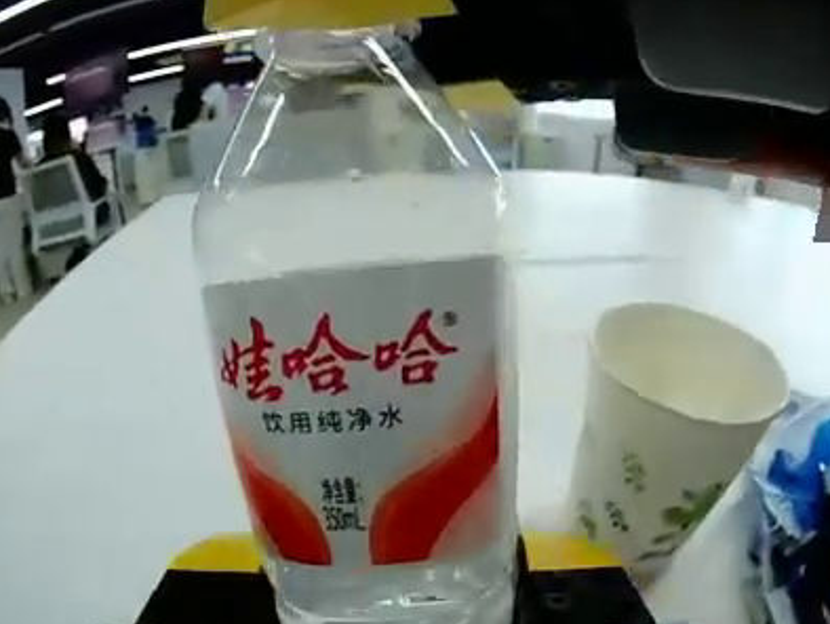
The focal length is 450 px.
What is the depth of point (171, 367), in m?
0.262
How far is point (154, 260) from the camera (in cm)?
45.7
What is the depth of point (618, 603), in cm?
6.6
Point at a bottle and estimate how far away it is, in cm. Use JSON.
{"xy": [350, 207], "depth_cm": 6.1}
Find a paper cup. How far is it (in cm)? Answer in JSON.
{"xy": [687, 391], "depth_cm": 13.3}
